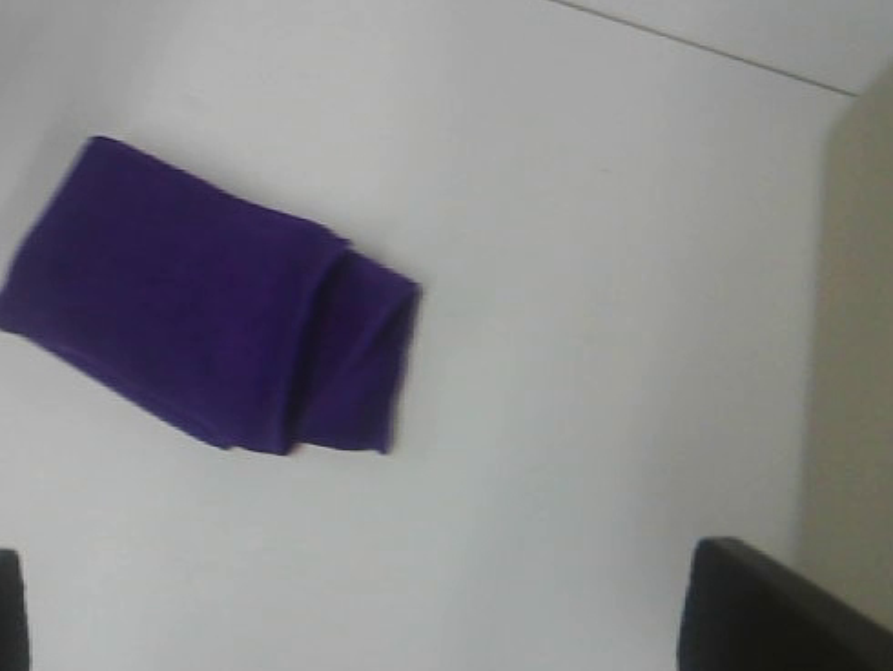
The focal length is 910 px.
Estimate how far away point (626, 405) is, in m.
0.464
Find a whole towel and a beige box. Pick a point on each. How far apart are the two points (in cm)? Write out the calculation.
Whole towel: pixel (205, 299), depth: about 45.5 cm
Beige box: pixel (872, 296), depth: about 40.8 cm
Offset in the image plane: about 30.4 cm
Depth offset = 45.5 - 40.8 = 4.7 cm
Straight-line distance = sqrt(offset in the image plane^2 + depth offset^2) = sqrt(30.4^2 + 4.7^2) = 30.8 cm
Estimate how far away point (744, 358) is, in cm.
46.7
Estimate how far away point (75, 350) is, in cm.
45.4
